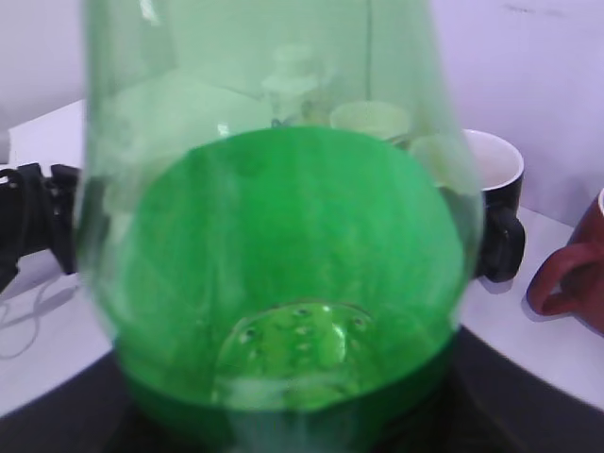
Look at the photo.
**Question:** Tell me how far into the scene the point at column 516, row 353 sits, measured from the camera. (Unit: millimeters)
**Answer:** 295 millimeters.

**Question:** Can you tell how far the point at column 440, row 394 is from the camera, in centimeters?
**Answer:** 7 centimeters.

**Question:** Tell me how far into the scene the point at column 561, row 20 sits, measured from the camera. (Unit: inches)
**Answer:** 13 inches.

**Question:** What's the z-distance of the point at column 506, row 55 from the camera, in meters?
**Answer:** 0.37 meters.

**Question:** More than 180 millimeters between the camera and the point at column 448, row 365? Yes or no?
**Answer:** No.

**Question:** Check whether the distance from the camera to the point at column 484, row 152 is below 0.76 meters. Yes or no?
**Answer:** Yes.

